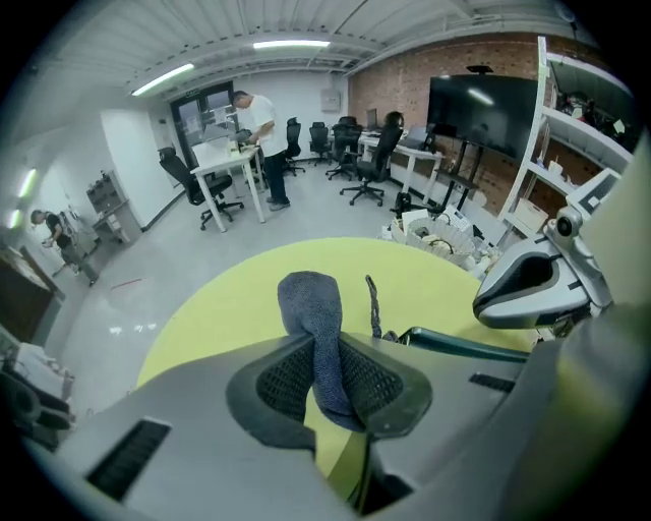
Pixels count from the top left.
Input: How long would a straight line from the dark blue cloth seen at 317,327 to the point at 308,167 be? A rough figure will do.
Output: 175 in
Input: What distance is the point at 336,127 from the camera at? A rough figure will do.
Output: 91 in
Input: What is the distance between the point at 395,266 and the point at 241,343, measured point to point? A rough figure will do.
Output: 10 in
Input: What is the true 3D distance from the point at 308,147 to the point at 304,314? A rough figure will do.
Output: 213 in
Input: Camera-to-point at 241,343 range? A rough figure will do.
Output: 7 in
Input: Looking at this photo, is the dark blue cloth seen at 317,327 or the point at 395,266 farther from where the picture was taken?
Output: the point at 395,266
